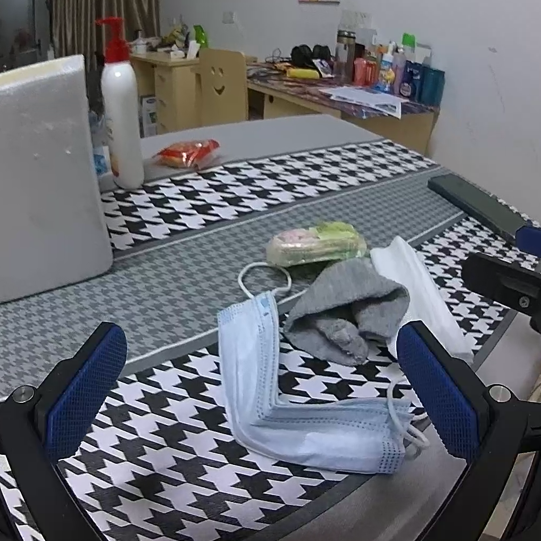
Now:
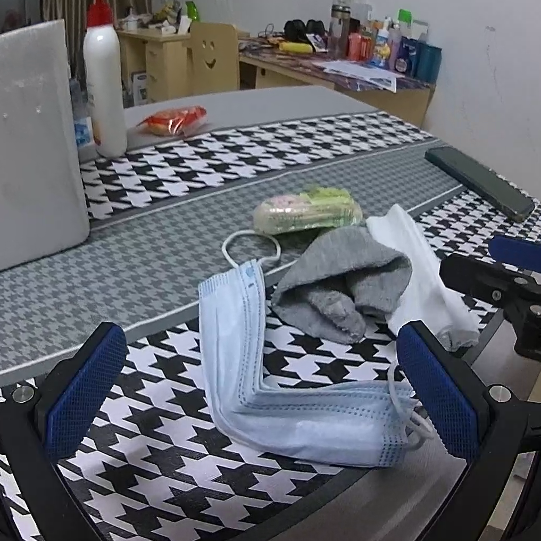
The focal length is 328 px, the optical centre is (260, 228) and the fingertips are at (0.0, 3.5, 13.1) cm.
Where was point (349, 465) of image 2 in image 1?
[353, 472]
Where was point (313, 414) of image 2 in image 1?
[321, 427]
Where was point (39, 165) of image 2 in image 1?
[67, 200]
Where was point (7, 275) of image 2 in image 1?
[34, 301]
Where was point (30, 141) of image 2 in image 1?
[58, 179]
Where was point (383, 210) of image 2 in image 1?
[387, 240]
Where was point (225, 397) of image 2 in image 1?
[244, 412]
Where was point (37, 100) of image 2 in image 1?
[66, 142]
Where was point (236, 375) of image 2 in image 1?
[254, 394]
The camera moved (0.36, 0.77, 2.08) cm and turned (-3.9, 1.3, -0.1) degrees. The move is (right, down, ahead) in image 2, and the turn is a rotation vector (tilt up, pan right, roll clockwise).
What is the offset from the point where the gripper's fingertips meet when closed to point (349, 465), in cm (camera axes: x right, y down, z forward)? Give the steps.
In image 1: (353, 472)
Lens distortion: too large to triangulate
Depth by eye ≈ 11.1 cm
Right of the camera ≈ 3.8 cm
Down from the camera ≈ 10.3 cm
Offset = (right, down, depth) − fingertips = (3.8, 10.3, 11.1) − (0.0, 3.5, 13.1) = (3.8, 6.8, -2.0) cm
Is that point where the fingertips would close? no
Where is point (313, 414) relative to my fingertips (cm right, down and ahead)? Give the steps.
In image 1: (321, 427)
Lens distortion: too large to triangulate
Depth by eye ≈ 12.2 cm
Right of the camera ≈ 2.3 cm
Down from the camera ≈ 7.9 cm
Offset = (right, down, depth) − fingertips = (2.3, 7.9, 12.2) − (0.0, 3.5, 13.1) = (2.3, 4.4, -0.9) cm
Is that point where the fingertips would close? no
